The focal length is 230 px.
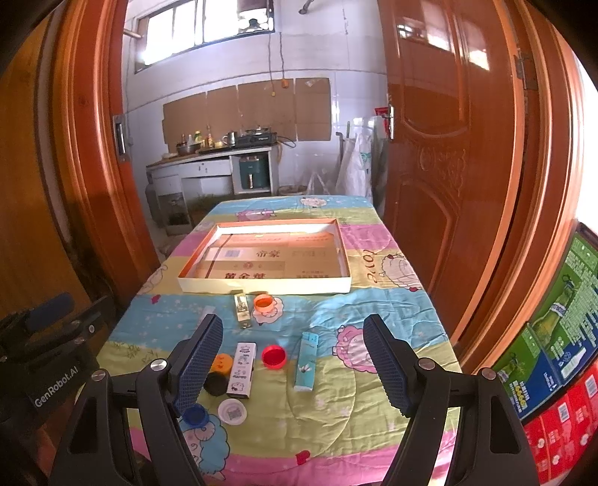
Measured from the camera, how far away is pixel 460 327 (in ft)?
1.838

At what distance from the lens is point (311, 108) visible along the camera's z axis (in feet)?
6.158

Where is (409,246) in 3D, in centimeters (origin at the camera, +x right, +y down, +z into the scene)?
(50.9, -4.0, 93.6)

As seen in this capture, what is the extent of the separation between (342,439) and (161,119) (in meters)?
2.880

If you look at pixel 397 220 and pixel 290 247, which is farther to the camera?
pixel 397 220

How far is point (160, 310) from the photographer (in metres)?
0.343

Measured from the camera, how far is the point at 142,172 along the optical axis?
87.85 inches

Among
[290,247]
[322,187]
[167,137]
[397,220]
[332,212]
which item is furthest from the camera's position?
[167,137]

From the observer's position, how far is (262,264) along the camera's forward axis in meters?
0.442

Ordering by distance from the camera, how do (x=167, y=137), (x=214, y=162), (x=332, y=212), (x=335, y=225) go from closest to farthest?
(x=335, y=225)
(x=332, y=212)
(x=214, y=162)
(x=167, y=137)

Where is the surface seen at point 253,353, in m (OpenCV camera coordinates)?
(-0.052, 0.122, 0.267)

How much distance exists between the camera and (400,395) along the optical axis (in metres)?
0.065

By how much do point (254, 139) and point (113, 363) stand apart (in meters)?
1.727

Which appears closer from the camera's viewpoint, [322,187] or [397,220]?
[397,220]

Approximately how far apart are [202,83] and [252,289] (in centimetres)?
243.9

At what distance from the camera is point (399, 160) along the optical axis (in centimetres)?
94.5

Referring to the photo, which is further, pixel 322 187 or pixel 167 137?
pixel 167 137

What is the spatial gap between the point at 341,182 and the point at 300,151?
2.292 ft

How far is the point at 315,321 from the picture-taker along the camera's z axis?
0.317 metres

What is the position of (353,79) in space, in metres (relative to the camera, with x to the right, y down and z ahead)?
(0.559, -1.692, 1.684)

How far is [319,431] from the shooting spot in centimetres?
18.4

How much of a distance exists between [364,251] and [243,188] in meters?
1.680

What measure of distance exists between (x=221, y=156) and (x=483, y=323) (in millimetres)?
1906
